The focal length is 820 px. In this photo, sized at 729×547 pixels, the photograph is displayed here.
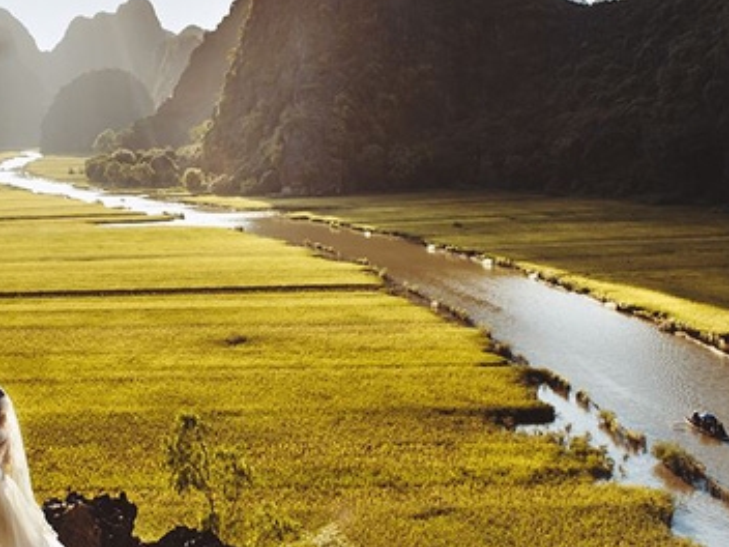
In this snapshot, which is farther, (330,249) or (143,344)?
(330,249)

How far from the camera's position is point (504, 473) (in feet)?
77.4

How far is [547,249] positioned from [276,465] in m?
49.0

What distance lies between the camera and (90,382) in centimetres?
3144

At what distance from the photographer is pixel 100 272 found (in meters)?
58.3

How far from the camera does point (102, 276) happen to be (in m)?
56.5

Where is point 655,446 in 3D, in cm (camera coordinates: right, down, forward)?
(909, 541, 2673)

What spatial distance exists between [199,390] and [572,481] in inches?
550

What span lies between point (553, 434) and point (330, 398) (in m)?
7.81

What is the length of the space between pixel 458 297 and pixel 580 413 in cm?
2132

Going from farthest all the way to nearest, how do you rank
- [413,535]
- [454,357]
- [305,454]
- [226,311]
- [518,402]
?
[226,311]
[454,357]
[518,402]
[305,454]
[413,535]

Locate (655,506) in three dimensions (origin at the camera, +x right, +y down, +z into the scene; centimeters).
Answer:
(743, 597, 2194)

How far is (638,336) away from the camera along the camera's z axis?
4179 centimetres

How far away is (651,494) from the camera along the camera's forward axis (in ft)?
74.4

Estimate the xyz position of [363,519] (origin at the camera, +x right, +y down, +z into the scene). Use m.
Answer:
(-0.06, 6.00, 20.34)

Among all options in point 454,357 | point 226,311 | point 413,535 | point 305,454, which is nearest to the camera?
point 413,535

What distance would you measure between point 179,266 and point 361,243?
22.6 m

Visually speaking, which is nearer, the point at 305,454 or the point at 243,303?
the point at 305,454

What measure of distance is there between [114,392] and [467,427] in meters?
13.0

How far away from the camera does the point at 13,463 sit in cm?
886

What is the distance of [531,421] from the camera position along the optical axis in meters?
28.8

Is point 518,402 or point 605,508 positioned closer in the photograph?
point 605,508

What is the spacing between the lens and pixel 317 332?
4030 centimetres
